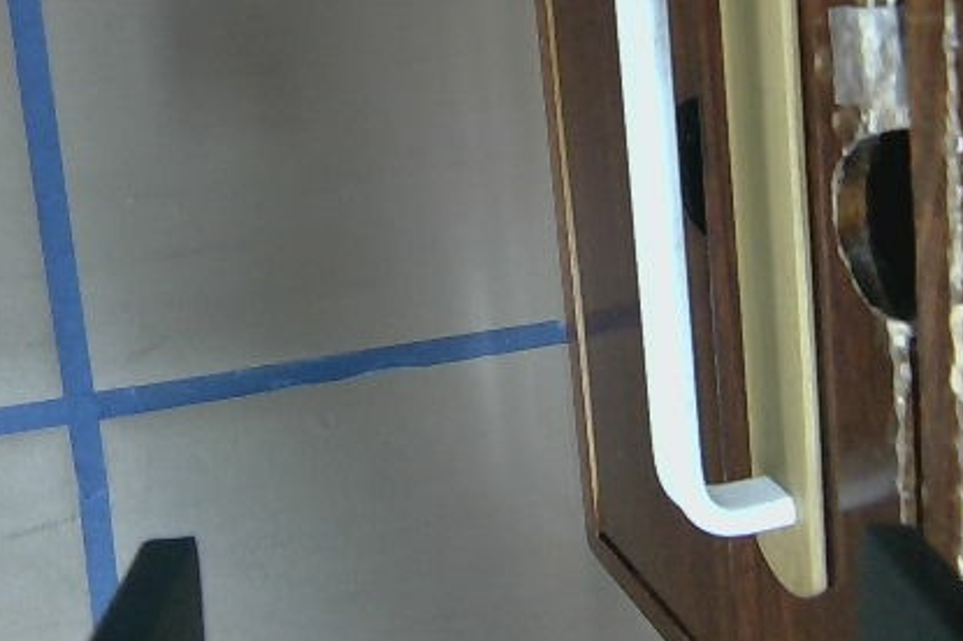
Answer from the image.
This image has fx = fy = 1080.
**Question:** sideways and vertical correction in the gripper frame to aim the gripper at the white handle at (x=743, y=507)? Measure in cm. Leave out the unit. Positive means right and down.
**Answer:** +6.0, +3.5

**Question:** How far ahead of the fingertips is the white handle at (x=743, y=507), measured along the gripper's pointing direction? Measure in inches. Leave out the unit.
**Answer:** 3.8

